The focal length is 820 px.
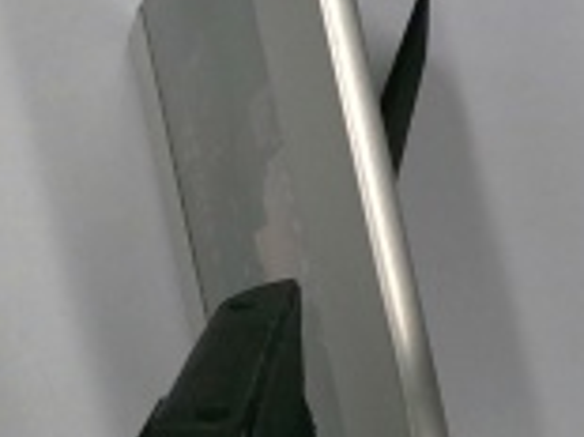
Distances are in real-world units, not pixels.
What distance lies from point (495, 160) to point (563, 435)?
0.322 feet

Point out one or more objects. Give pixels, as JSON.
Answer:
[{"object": "black back stand", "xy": [405, 69]}]

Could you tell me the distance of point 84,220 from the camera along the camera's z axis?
26.9 cm

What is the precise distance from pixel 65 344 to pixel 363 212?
16.8 cm

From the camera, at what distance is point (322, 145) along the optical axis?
134 millimetres

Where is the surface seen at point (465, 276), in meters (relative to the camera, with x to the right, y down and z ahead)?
(0.059, 0.020, 0.273)

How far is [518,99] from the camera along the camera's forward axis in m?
0.281

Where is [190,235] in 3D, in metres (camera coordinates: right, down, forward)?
(-0.031, 0.006, 0.265)

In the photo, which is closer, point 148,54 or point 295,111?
point 295,111

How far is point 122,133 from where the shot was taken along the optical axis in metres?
0.272

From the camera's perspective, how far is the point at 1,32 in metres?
0.274

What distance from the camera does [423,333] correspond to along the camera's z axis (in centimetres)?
11.9

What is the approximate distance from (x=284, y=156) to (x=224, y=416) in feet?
0.280

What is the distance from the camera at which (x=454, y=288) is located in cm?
27.3

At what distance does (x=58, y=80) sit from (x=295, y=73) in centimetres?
15.3

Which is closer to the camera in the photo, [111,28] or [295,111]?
[295,111]

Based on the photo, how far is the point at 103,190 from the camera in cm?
27.0

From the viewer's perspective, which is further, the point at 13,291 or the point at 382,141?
the point at 13,291
